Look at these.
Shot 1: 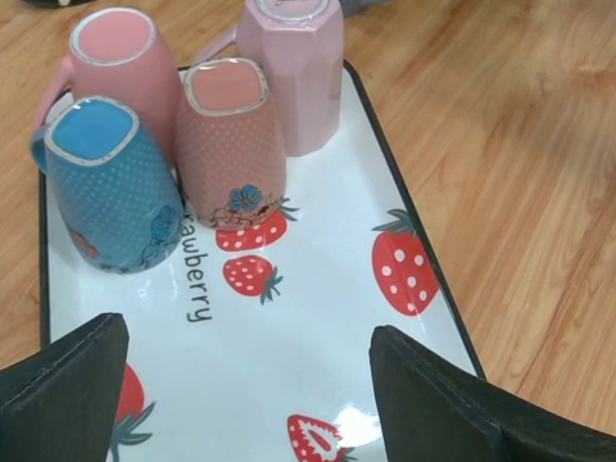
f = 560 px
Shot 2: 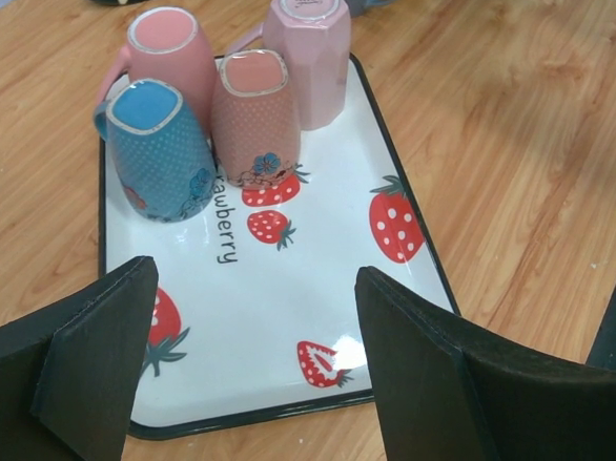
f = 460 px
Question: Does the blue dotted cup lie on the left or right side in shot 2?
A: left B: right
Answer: A

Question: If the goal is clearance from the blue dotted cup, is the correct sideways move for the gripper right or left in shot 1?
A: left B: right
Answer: B

